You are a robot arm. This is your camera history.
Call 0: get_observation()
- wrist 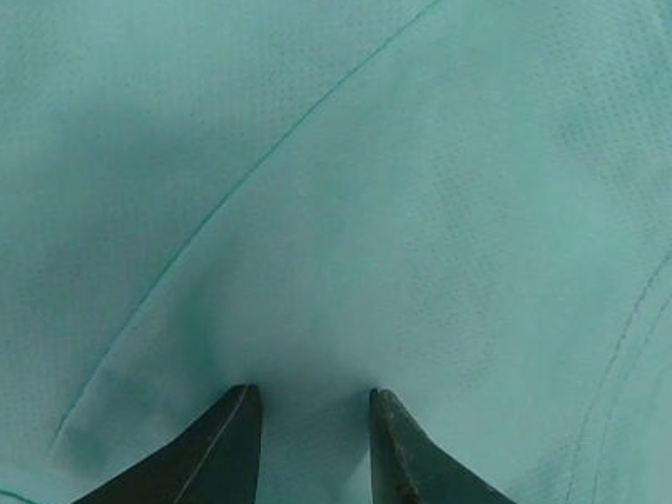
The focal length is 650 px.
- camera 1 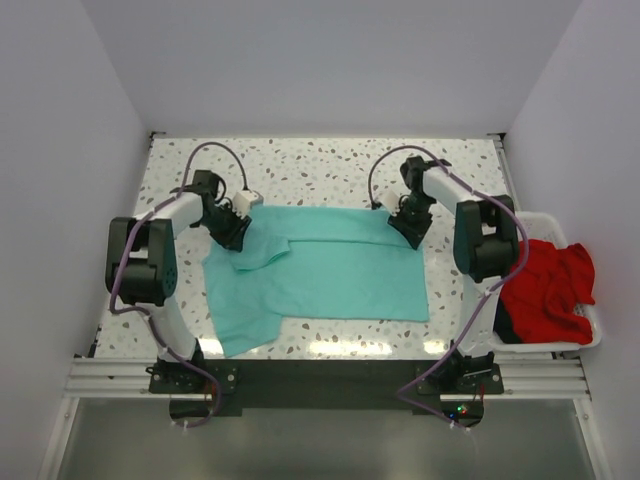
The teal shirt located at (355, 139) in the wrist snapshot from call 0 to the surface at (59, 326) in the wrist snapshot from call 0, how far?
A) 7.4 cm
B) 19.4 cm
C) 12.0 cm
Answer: A
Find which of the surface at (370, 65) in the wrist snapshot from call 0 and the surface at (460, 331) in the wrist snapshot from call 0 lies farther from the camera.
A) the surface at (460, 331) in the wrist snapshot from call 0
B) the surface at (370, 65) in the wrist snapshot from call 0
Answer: A
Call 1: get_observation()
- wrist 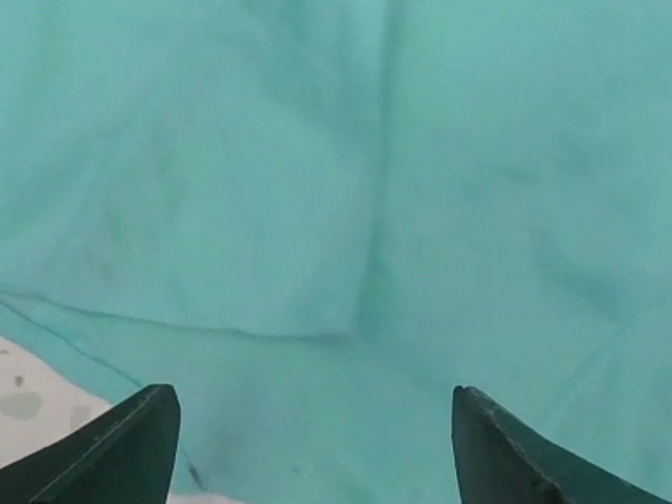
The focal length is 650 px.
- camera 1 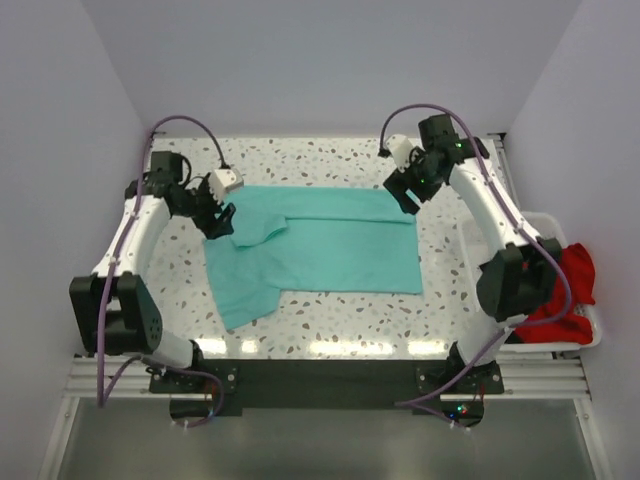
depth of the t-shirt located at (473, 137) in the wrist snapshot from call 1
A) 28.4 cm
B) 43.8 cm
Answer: A
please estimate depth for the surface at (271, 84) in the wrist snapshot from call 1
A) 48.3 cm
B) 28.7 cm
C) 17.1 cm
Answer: B
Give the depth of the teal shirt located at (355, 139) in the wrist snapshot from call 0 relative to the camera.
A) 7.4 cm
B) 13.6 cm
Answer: B
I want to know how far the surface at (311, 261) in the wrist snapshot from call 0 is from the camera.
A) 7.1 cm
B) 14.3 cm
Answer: B
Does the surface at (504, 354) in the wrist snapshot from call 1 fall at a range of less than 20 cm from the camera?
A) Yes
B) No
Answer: B
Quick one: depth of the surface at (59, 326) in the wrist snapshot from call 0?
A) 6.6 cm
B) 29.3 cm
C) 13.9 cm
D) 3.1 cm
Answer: C
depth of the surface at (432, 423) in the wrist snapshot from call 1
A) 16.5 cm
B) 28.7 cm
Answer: B
